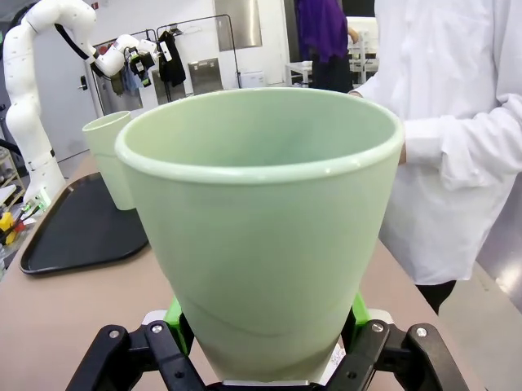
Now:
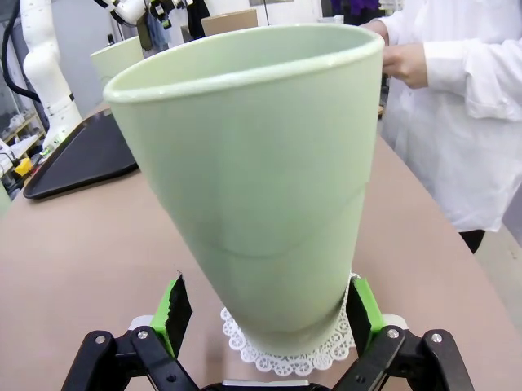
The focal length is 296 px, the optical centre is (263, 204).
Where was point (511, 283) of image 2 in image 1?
[485, 314]
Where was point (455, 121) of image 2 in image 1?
[429, 190]
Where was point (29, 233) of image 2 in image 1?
[36, 313]
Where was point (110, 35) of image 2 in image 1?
[83, 78]
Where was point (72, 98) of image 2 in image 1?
[52, 154]
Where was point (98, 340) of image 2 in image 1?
on the gripper
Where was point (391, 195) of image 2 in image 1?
[380, 283]
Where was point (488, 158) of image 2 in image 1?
[460, 220]
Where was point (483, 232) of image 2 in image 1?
[455, 282]
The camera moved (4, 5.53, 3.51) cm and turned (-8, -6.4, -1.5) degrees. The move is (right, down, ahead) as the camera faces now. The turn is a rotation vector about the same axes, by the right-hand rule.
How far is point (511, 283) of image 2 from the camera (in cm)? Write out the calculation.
In image 1: (485, 314)
Lens distortion: too large to triangulate
Estimated depth ≈ 96.4 cm
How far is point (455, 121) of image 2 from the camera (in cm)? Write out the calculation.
In image 1: (429, 190)
Lens distortion: too large to triangulate
Estimated depth ≈ 40.7 cm
